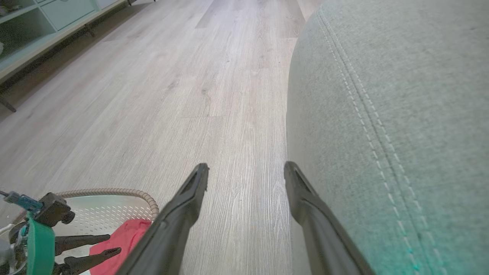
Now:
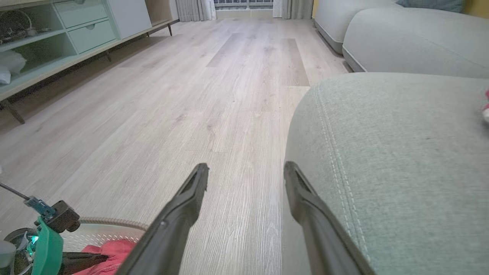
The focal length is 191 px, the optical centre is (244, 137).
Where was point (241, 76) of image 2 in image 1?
[234, 34]
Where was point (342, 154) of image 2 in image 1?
[357, 68]
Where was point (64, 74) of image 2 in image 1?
[49, 57]
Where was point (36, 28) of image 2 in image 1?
[6, 6]
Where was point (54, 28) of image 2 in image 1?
[25, 5]
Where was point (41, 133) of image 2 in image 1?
[33, 119]
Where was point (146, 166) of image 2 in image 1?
[142, 138]
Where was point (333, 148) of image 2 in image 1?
[344, 64]
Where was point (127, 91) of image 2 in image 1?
[115, 65]
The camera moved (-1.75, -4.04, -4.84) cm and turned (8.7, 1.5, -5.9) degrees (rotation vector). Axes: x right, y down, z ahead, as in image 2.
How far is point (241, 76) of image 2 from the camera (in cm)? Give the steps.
In image 1: (234, 34)
Lens distortion: small
With the camera's turn undone = (234, 34) rotated by (-8.7, -1.5, 5.9) degrees = (238, 68)
Disparity in y = 68 - 76 = -8 px, too small to triangulate
Depth ≈ 126.9 cm
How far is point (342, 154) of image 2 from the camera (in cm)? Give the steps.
In image 1: (357, 68)
Lens distortion: small
With the camera's turn undone = (357, 68) rotated by (-8.7, -1.5, 5.9) degrees = (351, 111)
Disparity in y = 111 - 154 = -43 px
Pixels from centre = 111 - 137 = -26 px
Depth = (focal length · move down - pixels from centre · move ahead) / disparity = (191 · (-4.04) - (-26) · (-4.84)) / (-43) = (-771.64 - 125.84) / (-43) = -897.48 / (-43) = 20.9 cm
